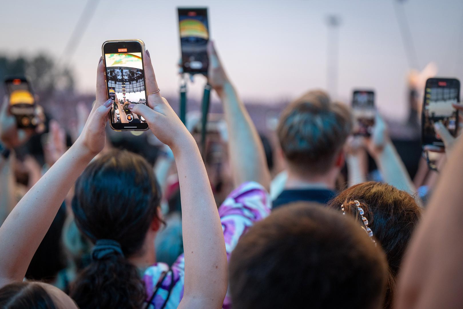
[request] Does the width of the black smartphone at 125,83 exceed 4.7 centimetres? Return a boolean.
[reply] True
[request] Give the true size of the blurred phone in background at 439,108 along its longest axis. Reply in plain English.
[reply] close to 14.4 centimetres
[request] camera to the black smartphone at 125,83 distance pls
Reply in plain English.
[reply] Maybe 91.3 centimetres.
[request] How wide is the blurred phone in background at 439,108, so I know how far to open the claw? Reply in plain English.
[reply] That'd be about 7.5 centimetres.
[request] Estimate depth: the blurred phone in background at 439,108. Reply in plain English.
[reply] 117.8 centimetres or so.
